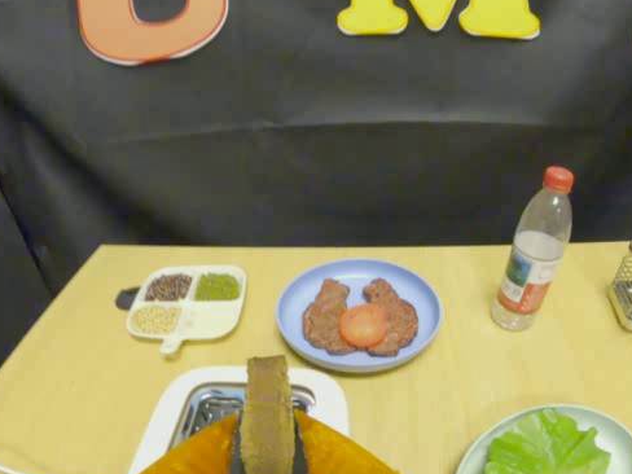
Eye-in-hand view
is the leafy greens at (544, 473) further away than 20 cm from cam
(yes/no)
Yes
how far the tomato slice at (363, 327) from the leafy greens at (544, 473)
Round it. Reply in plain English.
Going straight from the tomato slice at (363, 327) to the leafy greens at (544, 473) covers 28 cm.
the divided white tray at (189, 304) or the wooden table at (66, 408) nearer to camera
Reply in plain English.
Of the divided white tray at (189, 304) and the wooden table at (66, 408), nearest the camera position is the wooden table.
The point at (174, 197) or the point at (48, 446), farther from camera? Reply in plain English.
Of the pair the point at (174, 197) and the point at (48, 446), the one farther out is the point at (174, 197).
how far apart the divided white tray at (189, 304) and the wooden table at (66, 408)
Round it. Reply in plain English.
The actual distance between the divided white tray at (189, 304) and the wooden table at (66, 408) is close to 23 cm.
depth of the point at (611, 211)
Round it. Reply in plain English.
Along the camera's viewing axis, the point at (611, 211) is 74 cm out.
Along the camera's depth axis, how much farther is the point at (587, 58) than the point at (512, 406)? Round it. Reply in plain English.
Depth-wise, the point at (587, 58) exceeds the point at (512, 406) by 21 cm.
